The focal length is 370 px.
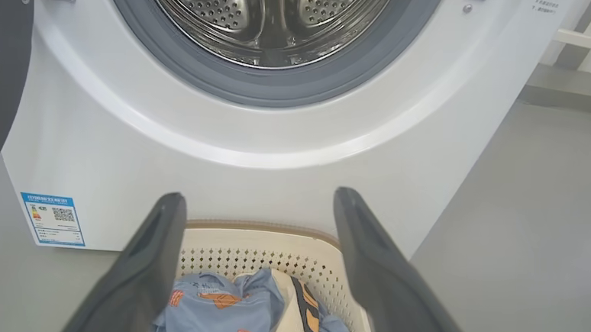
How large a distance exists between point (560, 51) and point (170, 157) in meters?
1.72

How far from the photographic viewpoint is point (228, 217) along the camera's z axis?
520 mm

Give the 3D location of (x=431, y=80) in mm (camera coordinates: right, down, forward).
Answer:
(153, -96, 431)

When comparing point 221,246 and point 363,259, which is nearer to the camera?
point 363,259

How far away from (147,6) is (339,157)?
0.27 meters

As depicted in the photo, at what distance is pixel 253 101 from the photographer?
0.43 m

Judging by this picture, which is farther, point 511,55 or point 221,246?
point 221,246

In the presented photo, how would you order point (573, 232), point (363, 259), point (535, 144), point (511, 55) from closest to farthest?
1. point (363, 259)
2. point (511, 55)
3. point (573, 232)
4. point (535, 144)

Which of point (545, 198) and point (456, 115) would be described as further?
point (545, 198)

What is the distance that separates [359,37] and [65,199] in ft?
1.38

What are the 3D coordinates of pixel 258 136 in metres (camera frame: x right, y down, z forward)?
(-0.045, -0.036, 0.459)

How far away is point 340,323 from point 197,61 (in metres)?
0.35

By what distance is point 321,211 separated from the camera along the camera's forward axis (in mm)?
529

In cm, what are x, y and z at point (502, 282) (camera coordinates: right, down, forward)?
(37.9, 21.4, 70.8)

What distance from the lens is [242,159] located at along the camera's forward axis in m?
0.47

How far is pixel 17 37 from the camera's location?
288 mm

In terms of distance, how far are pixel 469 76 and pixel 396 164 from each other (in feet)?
0.43

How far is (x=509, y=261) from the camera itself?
75.4 cm

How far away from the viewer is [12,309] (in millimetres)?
475

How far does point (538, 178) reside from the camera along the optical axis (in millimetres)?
1014

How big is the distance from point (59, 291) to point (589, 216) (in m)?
1.12

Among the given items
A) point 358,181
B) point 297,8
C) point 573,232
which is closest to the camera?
point 358,181

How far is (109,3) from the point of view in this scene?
0.35m
